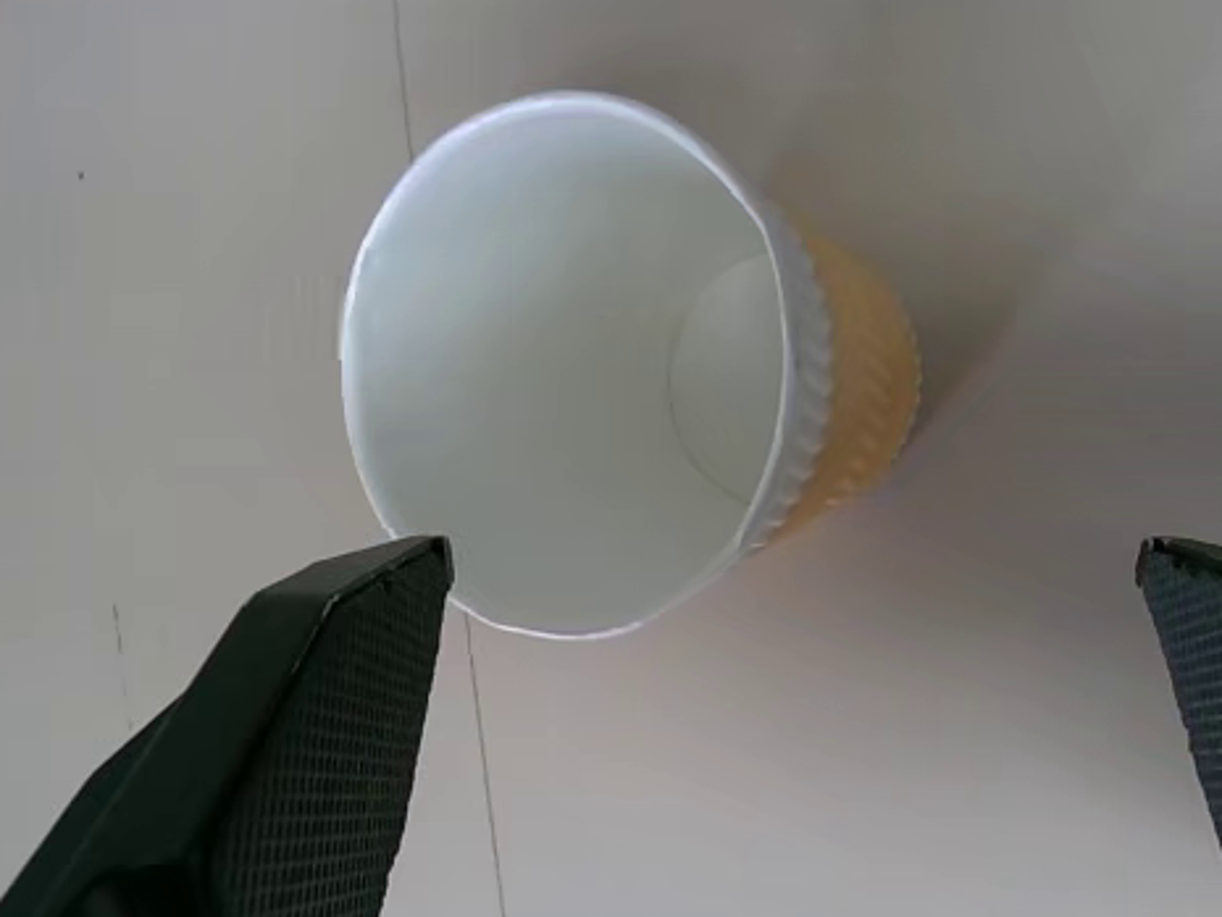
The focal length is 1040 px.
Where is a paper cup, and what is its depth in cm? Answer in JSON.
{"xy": [613, 382], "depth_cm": 21.1}
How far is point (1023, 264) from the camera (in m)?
0.20
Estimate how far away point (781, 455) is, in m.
0.14
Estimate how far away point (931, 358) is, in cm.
20.8
